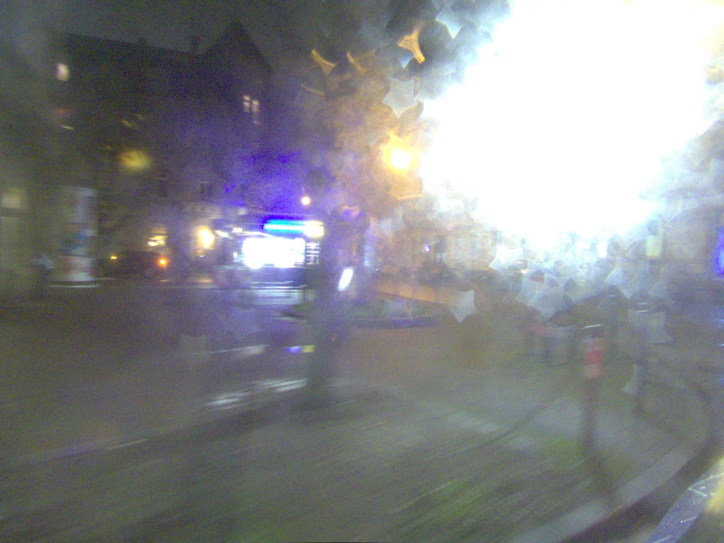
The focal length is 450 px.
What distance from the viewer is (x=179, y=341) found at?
705cm

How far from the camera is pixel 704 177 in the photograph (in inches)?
797

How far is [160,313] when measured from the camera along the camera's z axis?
32.3ft

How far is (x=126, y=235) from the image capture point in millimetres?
32936

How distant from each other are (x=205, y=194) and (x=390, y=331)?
98.9 ft

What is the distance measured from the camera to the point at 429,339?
8237 millimetres

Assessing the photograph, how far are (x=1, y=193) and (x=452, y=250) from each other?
33.9m

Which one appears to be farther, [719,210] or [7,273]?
[719,210]

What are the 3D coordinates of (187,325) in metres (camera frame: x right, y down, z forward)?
(-3.37, 1.00, 8.51)

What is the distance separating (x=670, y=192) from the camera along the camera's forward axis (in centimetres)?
2142

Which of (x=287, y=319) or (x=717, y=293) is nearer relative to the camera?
(x=287, y=319)

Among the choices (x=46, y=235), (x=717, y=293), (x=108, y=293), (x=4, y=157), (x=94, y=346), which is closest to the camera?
(x=94, y=346)

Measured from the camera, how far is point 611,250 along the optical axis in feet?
81.9

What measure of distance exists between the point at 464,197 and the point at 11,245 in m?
33.0

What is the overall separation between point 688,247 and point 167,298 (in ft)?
71.8

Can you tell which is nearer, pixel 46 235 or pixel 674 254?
pixel 46 235

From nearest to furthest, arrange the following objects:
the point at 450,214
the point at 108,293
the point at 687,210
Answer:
the point at 108,293 → the point at 687,210 → the point at 450,214

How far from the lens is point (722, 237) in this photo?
19759mm

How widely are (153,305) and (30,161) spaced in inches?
175

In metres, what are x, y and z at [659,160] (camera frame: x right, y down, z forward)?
(14.65, -5.25, 22.80)

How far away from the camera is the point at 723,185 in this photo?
19408 mm

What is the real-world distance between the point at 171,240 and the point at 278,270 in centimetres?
1892

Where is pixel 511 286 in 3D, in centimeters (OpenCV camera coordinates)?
(906, 87, 2783)
